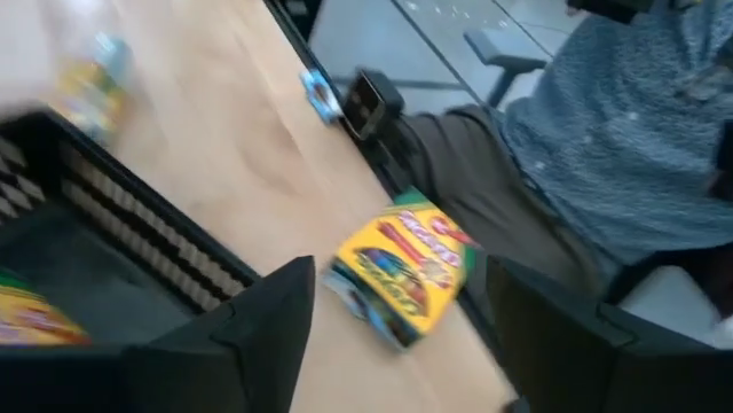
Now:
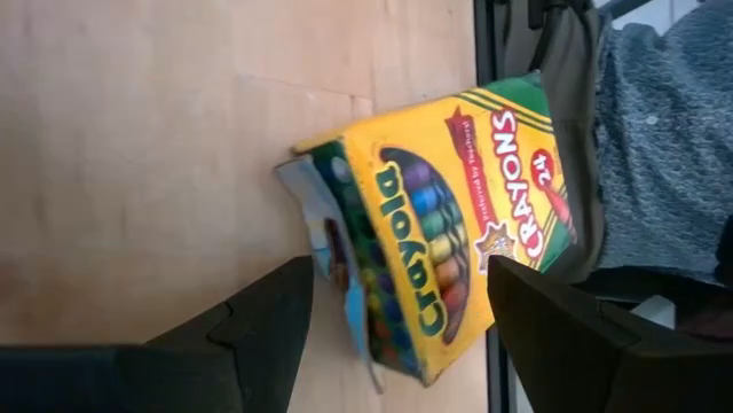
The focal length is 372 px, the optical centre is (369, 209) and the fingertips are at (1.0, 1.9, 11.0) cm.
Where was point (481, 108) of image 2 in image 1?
[391, 215]
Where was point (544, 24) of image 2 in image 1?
[408, 166]
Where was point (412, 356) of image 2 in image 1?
[410, 327]
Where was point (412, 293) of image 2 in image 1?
[395, 300]
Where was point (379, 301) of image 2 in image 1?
[386, 313]
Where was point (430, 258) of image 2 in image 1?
[398, 284]
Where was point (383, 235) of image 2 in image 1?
[371, 282]
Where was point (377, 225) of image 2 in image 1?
[366, 279]
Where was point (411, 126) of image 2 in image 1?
[362, 237]
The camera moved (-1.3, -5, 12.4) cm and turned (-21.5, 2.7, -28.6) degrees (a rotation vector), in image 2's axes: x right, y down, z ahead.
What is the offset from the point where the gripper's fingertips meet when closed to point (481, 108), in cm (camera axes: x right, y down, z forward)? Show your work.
Same point in image 1: (391, 215)
Lens distortion: small
Without the rotation = (391, 215) rotated by (21.5, -2.7, 28.6) degrees = (405, 82)
Parallax in x = 405 − 481 = -76 px
Pixels from centre = 405 − 369 = 36 px
Depth = (focal length × move right − pixels from centre × move ahead) ÷ parallax = (372 × (-1.3) − 36 × 12.4) ÷ (-76) = (-483.6 − 446.4) ÷ (-76) = -930 ÷ (-76) = 12.2 cm
Right of the camera = (x − centre x) × depth ÷ focal length = (481 − 369) × 12.2 ÷ 372 = 3.7 cm
Down from the camera = (y − centre y) × depth ÷ focal length = (108 − 209) × 12.2 ÷ 372 = -3.3 cm
Offset = (right, down, depth) − fingertips = (3.7, -3.3, 12.2) − (1.0, 1.9, 11.0) = (2.7, -5.2, 1.2) cm
If I closed now, would that point be between the fingertips? no
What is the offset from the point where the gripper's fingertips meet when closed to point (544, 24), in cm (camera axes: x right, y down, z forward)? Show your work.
Same point in image 1: (408, 166)
Lens distortion: small
Without the rotation = (408, 166) rotated by (21.5, -2.7, 28.6) degrees = (449, 41)
Parallax in x = 449 − 544 = -95 px
Pixels from centre = 449 − 369 = 80 px
Depth = (focal length × move right − pixels from centre × move ahead) ÷ parallax = (372 × (-1.3) − 80 × 12.4) ÷ (-95) = (-483.6 − 992) ÷ (-95) = -1475.6 ÷ (-95) = 15.5 cm
Right of the camera ≈ 7.4 cm
Down from the camera ≈ -7.8 cm
Offset = (right, down, depth) − fingertips = (7.4, -7.8, 15.5) − (1.0, 1.9, 11.0) = (6.4, -9.7, 4.5) cm
If I closed now, would that point be between the fingertips? no
